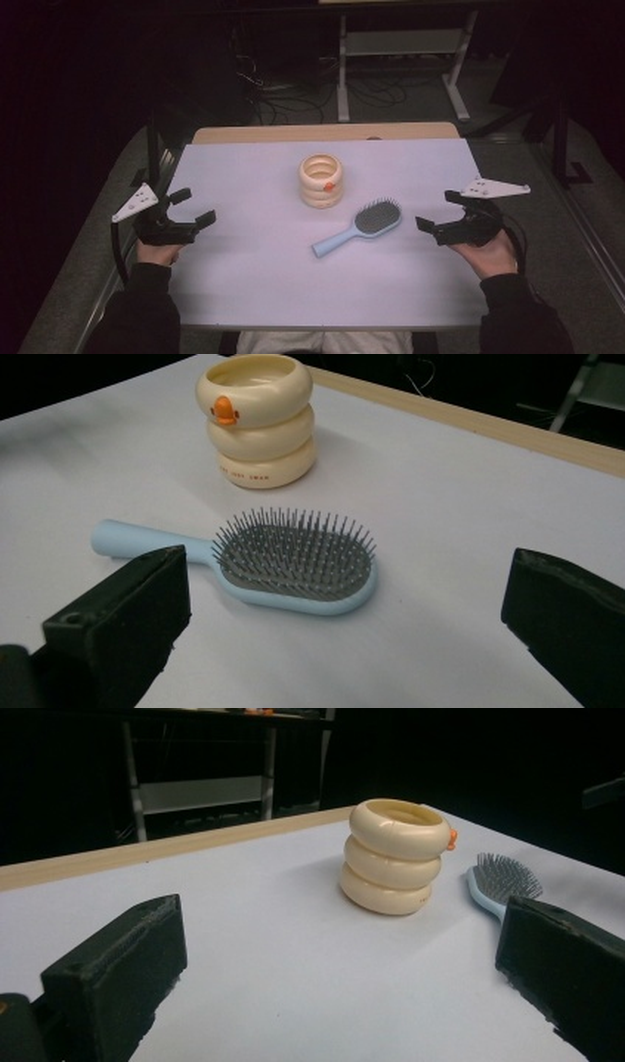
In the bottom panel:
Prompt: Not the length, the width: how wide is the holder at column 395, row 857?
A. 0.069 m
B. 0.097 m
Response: B

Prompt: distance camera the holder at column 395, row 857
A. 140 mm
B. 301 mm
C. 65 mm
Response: B

